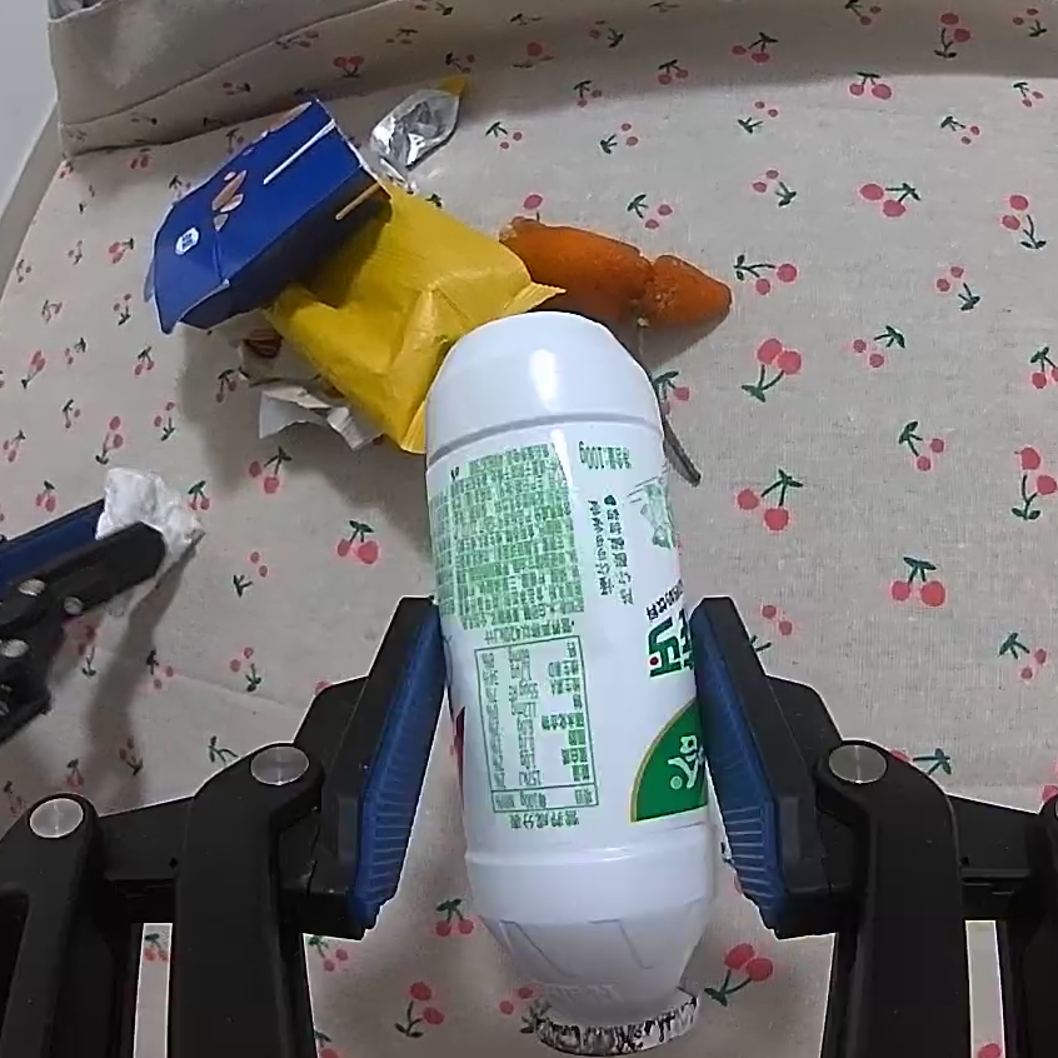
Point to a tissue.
144,502
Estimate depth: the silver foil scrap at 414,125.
10.2 in
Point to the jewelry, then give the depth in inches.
This photo doesn't show any jewelry.
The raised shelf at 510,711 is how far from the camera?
I don't see the raised shelf anywhere in the frame.
